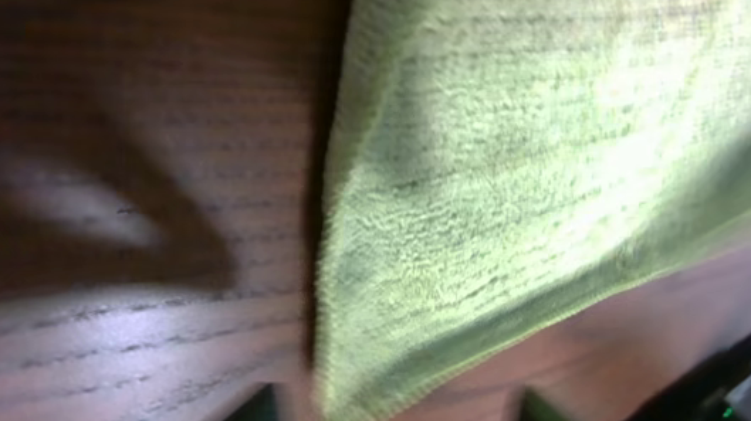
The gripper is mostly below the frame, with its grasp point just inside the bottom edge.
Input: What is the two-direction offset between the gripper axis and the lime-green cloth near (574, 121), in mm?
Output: Right: 56mm, up: 44mm
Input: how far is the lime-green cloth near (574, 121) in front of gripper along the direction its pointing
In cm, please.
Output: 7.1cm
